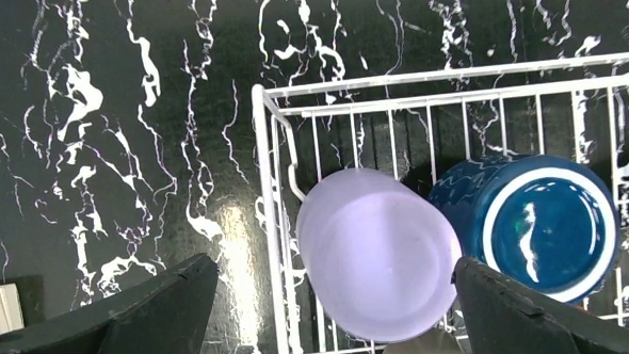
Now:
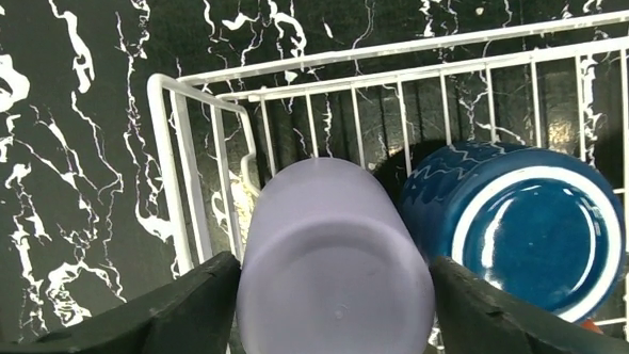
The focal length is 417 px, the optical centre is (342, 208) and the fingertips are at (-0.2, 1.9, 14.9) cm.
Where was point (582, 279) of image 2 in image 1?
[585, 261]
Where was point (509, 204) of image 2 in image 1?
[526, 198]
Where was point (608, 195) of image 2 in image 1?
[604, 193]
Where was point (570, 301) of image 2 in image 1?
[576, 278]
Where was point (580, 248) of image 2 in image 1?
[583, 235]
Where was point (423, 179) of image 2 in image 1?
[449, 186]
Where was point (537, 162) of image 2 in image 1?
[548, 164]
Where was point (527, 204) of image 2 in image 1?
[540, 198]
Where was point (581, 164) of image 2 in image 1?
[583, 168]
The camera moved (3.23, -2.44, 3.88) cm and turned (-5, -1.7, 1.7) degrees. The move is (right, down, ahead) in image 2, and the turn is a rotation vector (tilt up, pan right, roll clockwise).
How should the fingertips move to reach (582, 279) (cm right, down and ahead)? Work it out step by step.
Match in image 1: (585, 261)
Lens distortion: small
Without the rotation = (585, 261) rotated by (5, 1.7, -1.7) degrees = (601, 217)
Shift in y = 217 - 279 = -62 px
Pixels from centre = 217 - 208 = 9 px
Depth = (focal length × move down - pixels from centre × move ahead) / shift = (417 × (-2.44) - 9 × 3.88) / (-62) = (-1017.48 - 34.92) / (-62) = -1052.4 / (-62) = 17.0 cm
Right of the camera = (x - centre x) × depth / focal length = (582 - 342) × 17.0 / 417 = 9.8 cm
Down from the camera = (y - centre y) × depth / focal length = (279 - 208) × 17.0 / 417 = 2.9 cm
From the fingertips = (right, down, depth) - fingertips = (9.8, 2.9, 17.0) - (-0.2, 1.9, 14.9) = (10.0, 1.0, 2.1) cm
Would closing now pinch that exact spot? no
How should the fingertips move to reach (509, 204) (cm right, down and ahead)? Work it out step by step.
Match in image 1: (526, 198)
Lens distortion: small
Without the rotation = (526, 198) rotated by (5, 1.7, -1.7) degrees = (541, 155)
Shift in y = 155 - 204 = -49 px
Pixels from centre = 155 - 208 = -53 px
Depth = (focal length × move down - pixels from centre × move ahead) / shift = (417 × (-2.44) - (-53) × 3.88) / (-49) = (-1017.48 - (-205.64)) / (-49) = -811.84 / (-49) = 16.6 cm
Right of the camera = (x - centre x) × depth / focal length = (509 - 342) × 16.6 / 417 = 6.6 cm
Down from the camera = (y - centre y) × depth / focal length = (204 - 208) × 16.6 / 417 = -0.2 cm
From the fingertips = (right, down, depth) - fingertips = (6.6, -0.2, 16.6) - (-0.2, 1.9, 14.9) = (6.8, -2.1, 1.7) cm
Would closing now pinch that exact spot? no
